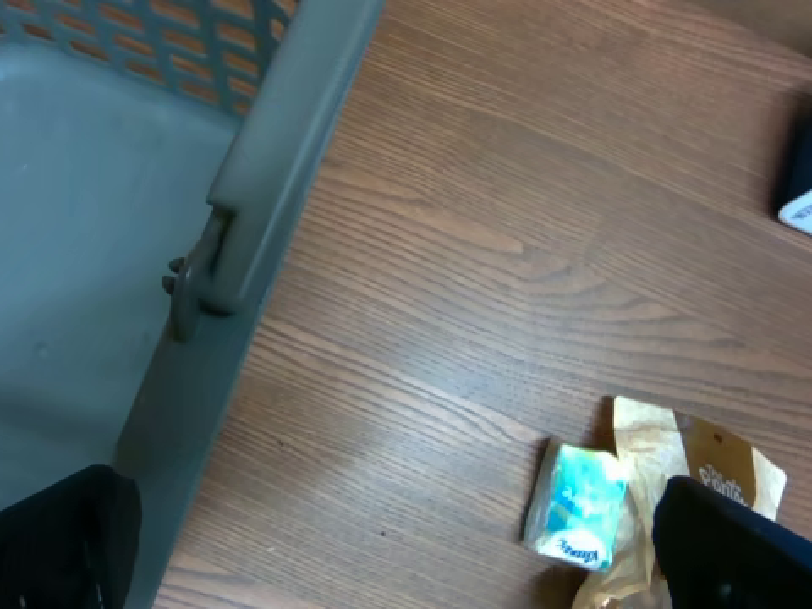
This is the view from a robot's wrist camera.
Operator: 1.4in wide hole, the green packet pass or not
True or false?
Robot: False.
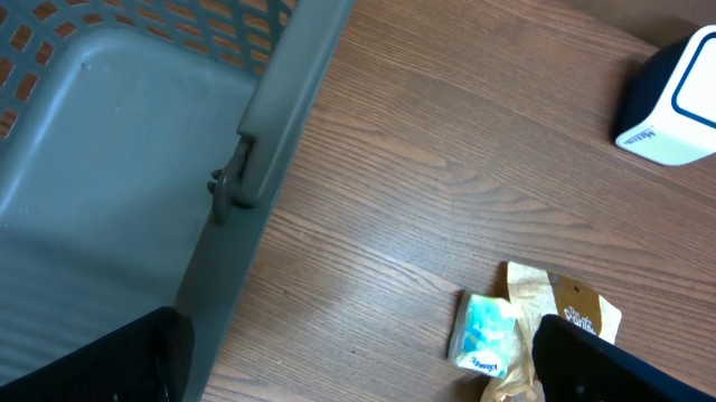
Operator: 1.5in wide hole, the teal packet pass or not
True or false?
Robot: False.
